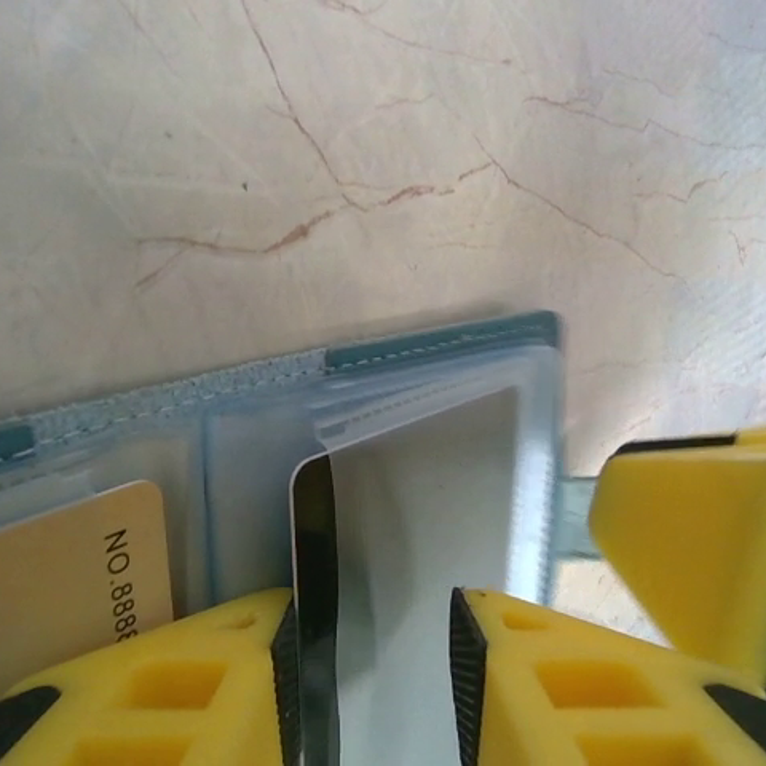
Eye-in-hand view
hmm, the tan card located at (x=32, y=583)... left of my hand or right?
I'm going with left.
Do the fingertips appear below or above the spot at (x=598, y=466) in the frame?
In the frame, the fingertips are below the spot at (x=598, y=466).
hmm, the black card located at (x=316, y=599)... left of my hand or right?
I'm going with left.
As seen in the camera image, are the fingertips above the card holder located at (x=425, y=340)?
No.
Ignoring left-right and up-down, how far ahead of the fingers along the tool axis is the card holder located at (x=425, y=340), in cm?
3.7 cm or so.
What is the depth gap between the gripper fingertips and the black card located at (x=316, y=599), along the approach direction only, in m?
About 0.006 m along the axis.
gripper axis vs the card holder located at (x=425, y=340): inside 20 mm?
No
